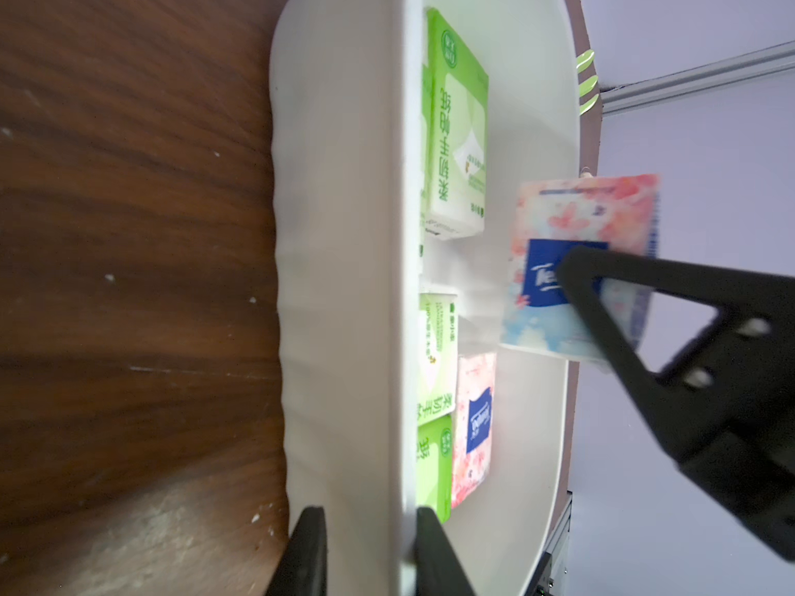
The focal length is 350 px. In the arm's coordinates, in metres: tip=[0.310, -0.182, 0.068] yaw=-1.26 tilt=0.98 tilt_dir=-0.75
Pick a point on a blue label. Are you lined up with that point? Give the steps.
Blue label: at (546, 250)
Going straight down, the gripper lands at: (319, 482)
Error right in the image ≈ 0.105 m
Error up in the image ≈ 0.073 m
Image right, in the arm's axes = (cos(yaw), sin(yaw)) = (cos(-1.26), sin(-1.26)) = (0.306, -0.952)
Image up, in the arm's axes = (-sin(yaw), cos(yaw)) = (0.952, 0.306)
Move = error right × image right + error up × image up = 0.105 × (0.306, -0.952) + 0.073 × (0.952, 0.306) = (0.102, -0.078) m
Target = tip + move = (0.310, -0.182) + (0.102, -0.078) = (0.412, -0.260) m
Length of the move = √(0.102² + (-0.078)²) = 0.128 m
Lined up (within 0.02 m)? 0.128 ≥ 0.02, so no
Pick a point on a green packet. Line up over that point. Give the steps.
Green packet: at (459, 80)
Going straight down, the gripper lands at: (319, 482)
Error right in the image ≈ 0.074 m
Error up in the image ≈ 0.142 m
Image right, in the arm's axes = (cos(yaw), sin(yaw)) = (cos(-1.26), sin(-1.26)) = (0.306, -0.952)
Image up, in the arm's axes = (-sin(yaw), cos(yaw)) = (0.952, 0.306)
Move = error right × image right + error up × image up = 0.074 × (0.306, -0.952) + 0.142 × (0.952, 0.306) = (0.158, -0.027) m
Target = tip + move = (0.310, -0.182) + (0.158, -0.027) = (0.468, -0.209) m
Length of the move = √(0.158² + (-0.027)²) = 0.160 m
Lined up already (within 0.02 m)? 0.160 ≥ 0.02, so no
